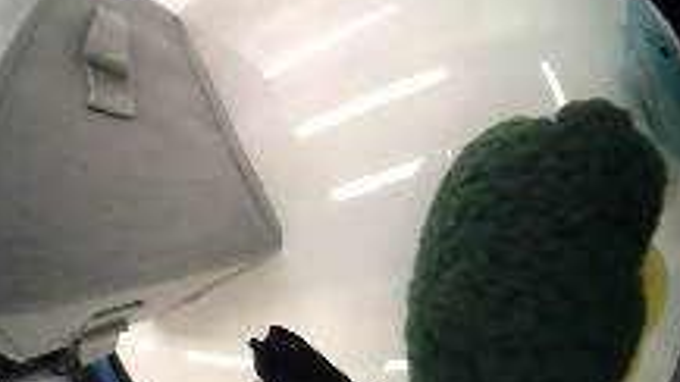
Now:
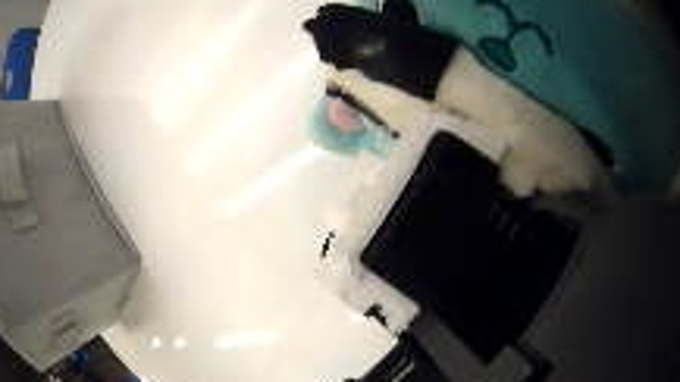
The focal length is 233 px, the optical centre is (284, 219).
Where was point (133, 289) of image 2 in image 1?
[225, 282]
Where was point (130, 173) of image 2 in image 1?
[324, 110]
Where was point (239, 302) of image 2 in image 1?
hidden
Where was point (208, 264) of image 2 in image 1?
hidden
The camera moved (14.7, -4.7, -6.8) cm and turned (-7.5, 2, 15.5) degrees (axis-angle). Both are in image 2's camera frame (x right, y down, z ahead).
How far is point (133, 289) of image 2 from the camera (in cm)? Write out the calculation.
Match in image 1: (225, 282)
Lens distortion: too large to triangulate
Estimated depth ~ 26.1 cm
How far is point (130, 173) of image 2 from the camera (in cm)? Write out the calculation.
Match in image 1: (324, 110)
Lens distortion: too large to triangulate
Estimated depth ~ 19.7 cm
